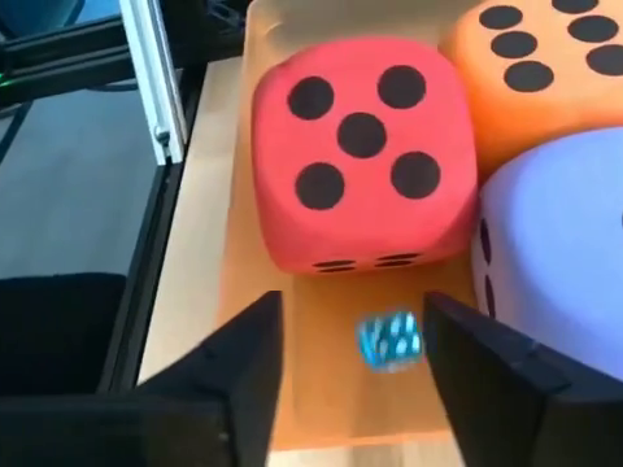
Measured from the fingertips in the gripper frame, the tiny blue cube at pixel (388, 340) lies 1.0 cm to the right, 2.1 cm down and 1.2 cm forward.
